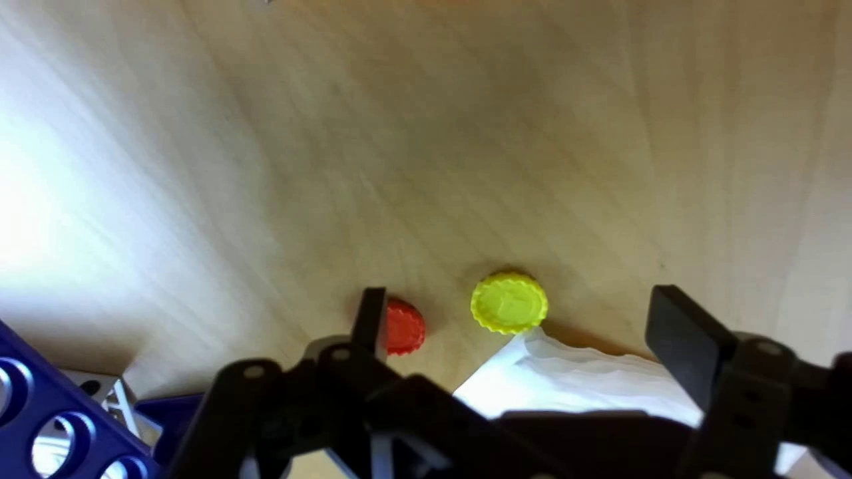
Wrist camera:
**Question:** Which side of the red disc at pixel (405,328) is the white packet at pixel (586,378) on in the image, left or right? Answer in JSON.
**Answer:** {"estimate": "right"}

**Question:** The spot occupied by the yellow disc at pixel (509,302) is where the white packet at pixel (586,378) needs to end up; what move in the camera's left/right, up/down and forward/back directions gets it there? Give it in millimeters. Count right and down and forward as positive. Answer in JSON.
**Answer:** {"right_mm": -33, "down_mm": -33, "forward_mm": -2}

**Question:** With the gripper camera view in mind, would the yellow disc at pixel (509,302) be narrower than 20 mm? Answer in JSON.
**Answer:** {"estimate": false}

